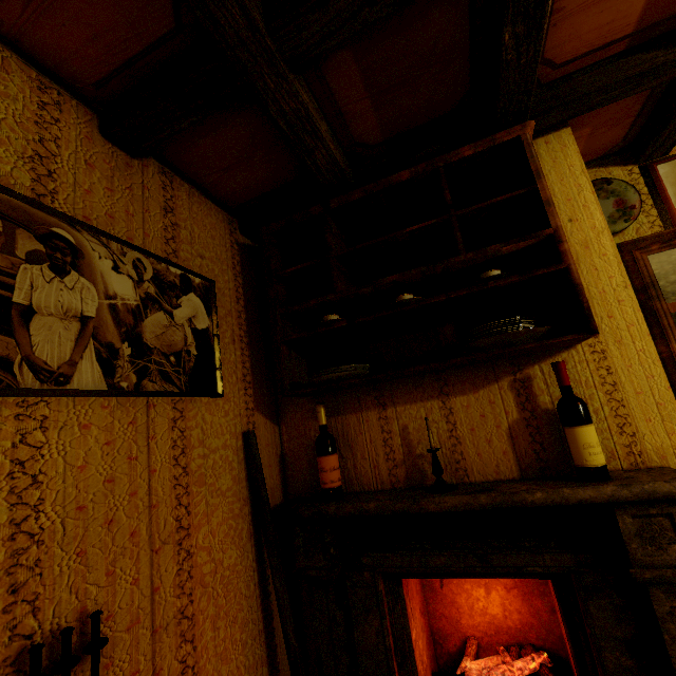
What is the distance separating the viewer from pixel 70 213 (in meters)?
1.13

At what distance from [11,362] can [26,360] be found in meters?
0.03

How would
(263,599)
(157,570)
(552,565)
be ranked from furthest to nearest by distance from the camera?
(263,599) > (552,565) > (157,570)

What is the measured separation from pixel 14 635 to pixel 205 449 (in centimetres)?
71

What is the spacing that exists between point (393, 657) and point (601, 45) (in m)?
2.79

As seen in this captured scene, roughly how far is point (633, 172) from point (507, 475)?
77.7 inches

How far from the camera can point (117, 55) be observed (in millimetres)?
1159

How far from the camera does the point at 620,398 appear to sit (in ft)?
4.67

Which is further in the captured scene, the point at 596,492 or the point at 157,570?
the point at 596,492

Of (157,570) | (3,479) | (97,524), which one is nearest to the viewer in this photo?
(3,479)

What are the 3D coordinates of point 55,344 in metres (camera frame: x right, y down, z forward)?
(-0.83, 0.02, 0.99)

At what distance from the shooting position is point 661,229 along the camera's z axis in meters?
1.94

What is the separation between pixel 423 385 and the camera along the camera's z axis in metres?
1.73

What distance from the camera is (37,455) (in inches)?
35.4

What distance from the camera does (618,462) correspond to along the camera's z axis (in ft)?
4.57

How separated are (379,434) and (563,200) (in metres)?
1.47

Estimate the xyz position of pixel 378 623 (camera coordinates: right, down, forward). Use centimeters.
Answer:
(19, 133, 157)

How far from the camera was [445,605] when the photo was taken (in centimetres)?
197

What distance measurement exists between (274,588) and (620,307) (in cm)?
196

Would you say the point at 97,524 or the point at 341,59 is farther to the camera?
the point at 341,59

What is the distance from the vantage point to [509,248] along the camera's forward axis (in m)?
1.43

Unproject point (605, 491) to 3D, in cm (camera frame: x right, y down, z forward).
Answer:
(96, 55, 122)

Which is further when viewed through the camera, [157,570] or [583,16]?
[583,16]
